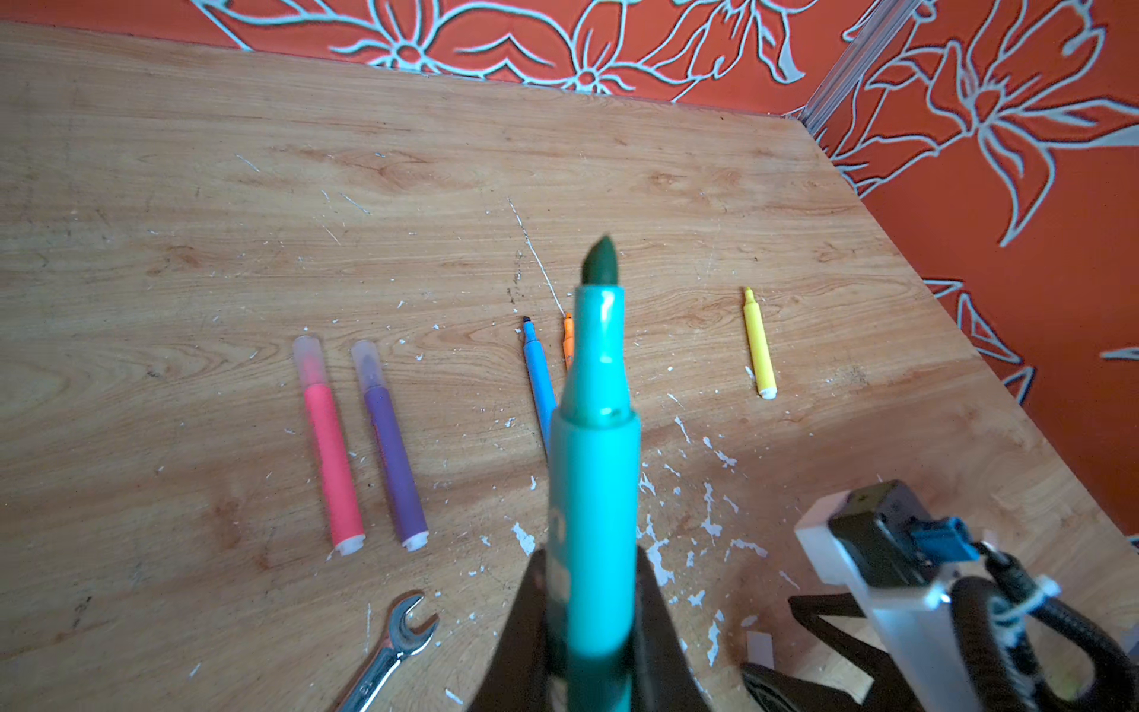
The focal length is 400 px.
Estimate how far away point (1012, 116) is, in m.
0.524
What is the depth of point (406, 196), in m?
0.368
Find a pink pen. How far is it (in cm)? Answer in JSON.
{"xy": [333, 455], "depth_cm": 24.0}
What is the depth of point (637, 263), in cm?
41.5
